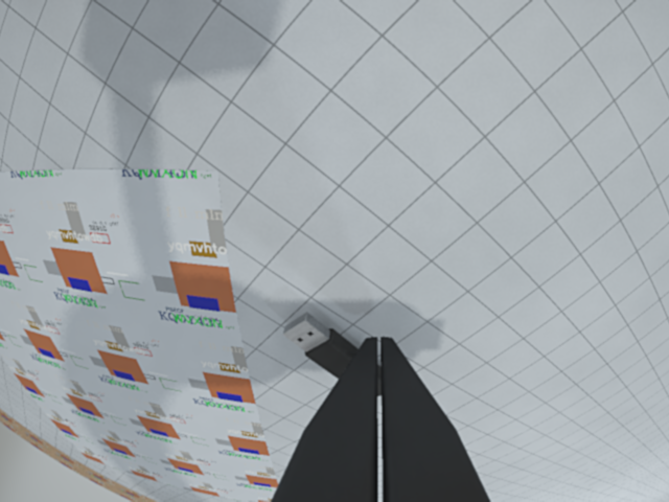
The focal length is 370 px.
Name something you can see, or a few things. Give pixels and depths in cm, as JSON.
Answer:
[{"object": "USB stick", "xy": [323, 345], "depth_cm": 12.9}]

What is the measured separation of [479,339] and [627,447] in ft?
0.735

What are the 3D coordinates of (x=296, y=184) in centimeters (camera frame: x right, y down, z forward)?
(-1.1, -1.9, 10.4)

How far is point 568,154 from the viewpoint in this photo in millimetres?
90

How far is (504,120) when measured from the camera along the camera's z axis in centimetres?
8.8

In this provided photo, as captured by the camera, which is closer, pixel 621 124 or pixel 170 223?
pixel 621 124

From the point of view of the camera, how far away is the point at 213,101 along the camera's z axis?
9.2cm

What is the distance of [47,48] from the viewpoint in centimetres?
8.2

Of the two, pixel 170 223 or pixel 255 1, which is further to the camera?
pixel 170 223

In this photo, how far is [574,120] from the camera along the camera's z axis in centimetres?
8.4

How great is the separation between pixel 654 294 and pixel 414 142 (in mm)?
126

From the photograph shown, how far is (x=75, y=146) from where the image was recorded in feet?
0.333

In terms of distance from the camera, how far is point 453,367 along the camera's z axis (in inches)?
5.66

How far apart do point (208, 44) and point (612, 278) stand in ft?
0.510

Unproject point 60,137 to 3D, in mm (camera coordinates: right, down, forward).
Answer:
(-95, -38, 100)

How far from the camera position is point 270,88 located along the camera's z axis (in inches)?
3.52

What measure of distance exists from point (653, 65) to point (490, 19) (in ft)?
0.179

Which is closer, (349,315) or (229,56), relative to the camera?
(229,56)
